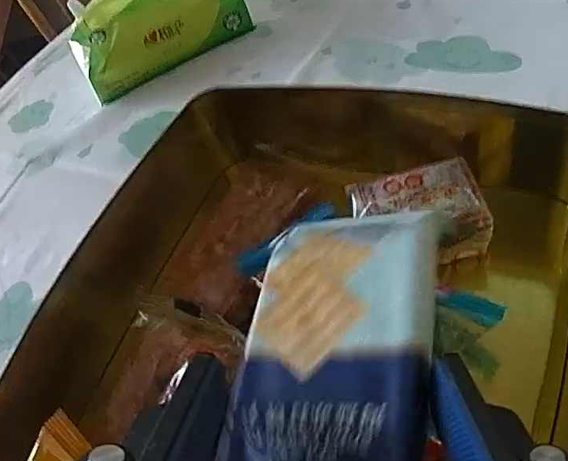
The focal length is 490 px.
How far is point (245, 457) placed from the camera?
0.343 ft

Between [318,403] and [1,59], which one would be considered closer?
[318,403]

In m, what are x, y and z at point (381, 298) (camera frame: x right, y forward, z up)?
(0.025, 0.121, -0.017)

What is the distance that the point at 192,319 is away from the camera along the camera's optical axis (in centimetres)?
17.5

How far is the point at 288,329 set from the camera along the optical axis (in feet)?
0.404

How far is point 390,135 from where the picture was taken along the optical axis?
7.80 inches

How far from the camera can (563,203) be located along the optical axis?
6.99 inches

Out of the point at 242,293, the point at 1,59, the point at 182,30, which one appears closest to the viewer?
the point at 242,293

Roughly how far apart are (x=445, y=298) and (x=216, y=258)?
0.090m

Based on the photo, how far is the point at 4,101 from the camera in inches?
17.65

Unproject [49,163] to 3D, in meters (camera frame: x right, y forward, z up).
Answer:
(-0.174, 0.328, 0.049)

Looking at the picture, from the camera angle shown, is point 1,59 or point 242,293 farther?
point 1,59

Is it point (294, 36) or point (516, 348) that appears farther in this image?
point (294, 36)

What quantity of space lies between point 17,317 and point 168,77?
20.6cm

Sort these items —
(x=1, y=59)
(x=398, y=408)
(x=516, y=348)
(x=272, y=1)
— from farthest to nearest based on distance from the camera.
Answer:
1. (x=1, y=59)
2. (x=272, y=1)
3. (x=516, y=348)
4. (x=398, y=408)

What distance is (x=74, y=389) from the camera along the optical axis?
0.596 ft

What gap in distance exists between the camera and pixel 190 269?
19.4 centimetres

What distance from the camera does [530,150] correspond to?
169mm

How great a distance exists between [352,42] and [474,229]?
0.189 m

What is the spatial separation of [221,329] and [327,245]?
57mm

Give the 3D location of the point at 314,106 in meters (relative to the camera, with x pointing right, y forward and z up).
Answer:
(0.013, 0.205, 0.053)

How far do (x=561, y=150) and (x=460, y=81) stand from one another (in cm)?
10.8

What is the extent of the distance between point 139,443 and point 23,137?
0.375m
